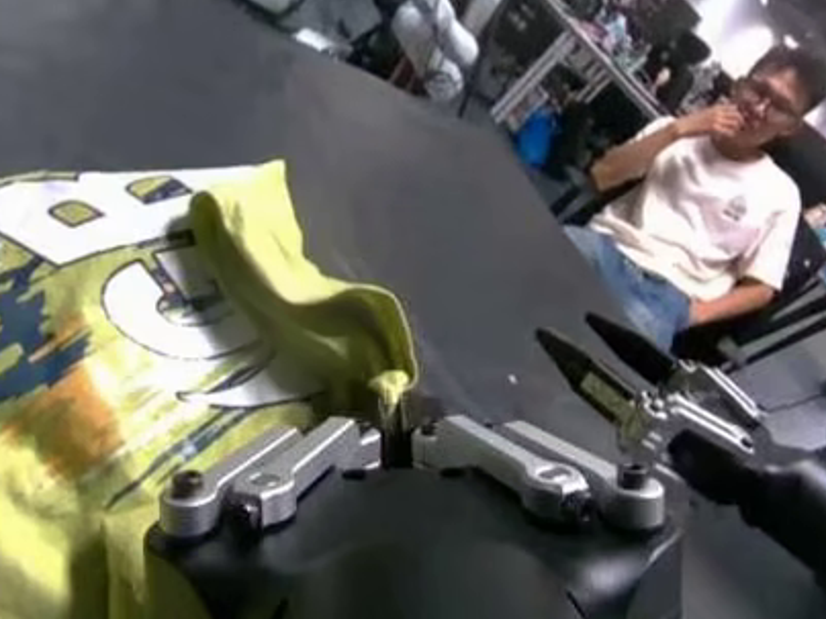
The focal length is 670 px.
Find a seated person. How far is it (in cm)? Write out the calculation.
Position in the image: (708, 207)
Opposite edges: (677, 116), (780, 290)
Span in pixels = sqrt((780 - 677)^2 + (290 - 116)^2) = 202 px
Actual span: about 44.5 cm
Distance from the camera = focal length * actual span / span in pixels = 670 * 44.5 / 202 = 147.6 cm
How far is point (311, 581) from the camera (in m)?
0.138
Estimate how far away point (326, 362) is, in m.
0.299
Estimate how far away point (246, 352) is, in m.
0.297
